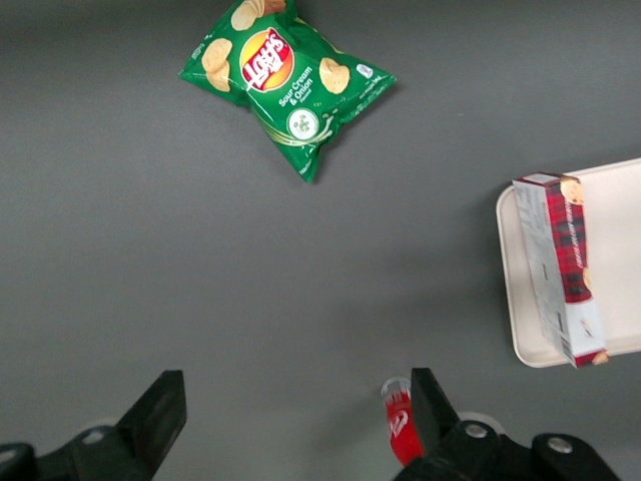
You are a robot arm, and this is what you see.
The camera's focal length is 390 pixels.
Please identify which of pixel (250,46) and pixel (49,154) is nearest the camera.

Depth-wise, of pixel (250,46) and pixel (49,154), the nearer is pixel (250,46).

How far is pixel (316,377) from where the picture was taken?

From the viewpoint of this photo, pixel (316,377) is 58.5 centimetres away.

What is the distance between the camera and pixel (8,318)?

From the viewpoint of this photo, pixel (8,318) is 58.5 centimetres away.

Pixel (301,192) is how far from the camera?

The distance from the camera to pixel (301,192) is 53.4 centimetres.

How far does pixel (28,257) lie from the point of view of this shot?

The camera is separated from pixel (28,257) by 56.5 centimetres.

what depth is pixel (69,205) at

Pixel (69,205) appears at a camera distance of 54.9 centimetres.

